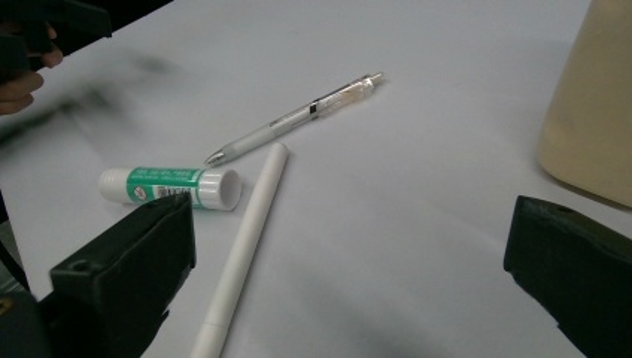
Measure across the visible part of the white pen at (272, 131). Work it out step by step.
Physical size ≈ 14.6 cm
Endpoints: (205, 165), (382, 78)
Size in pixels = √((382 − 205)² + (165 − 78)²) = 197 px
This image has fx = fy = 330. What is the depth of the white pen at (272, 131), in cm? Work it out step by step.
Depth = focal length × physical size / size in pixels = 330 × 14.6 / 197 = 24.5 cm
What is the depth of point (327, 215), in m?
0.183
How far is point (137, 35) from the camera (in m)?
0.459
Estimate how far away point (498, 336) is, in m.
0.126
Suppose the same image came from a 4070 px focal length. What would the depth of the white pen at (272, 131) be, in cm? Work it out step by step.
Depth = focal length × physical size / size in pixels = 4070 × 14.6 / 197 = 301.6 cm
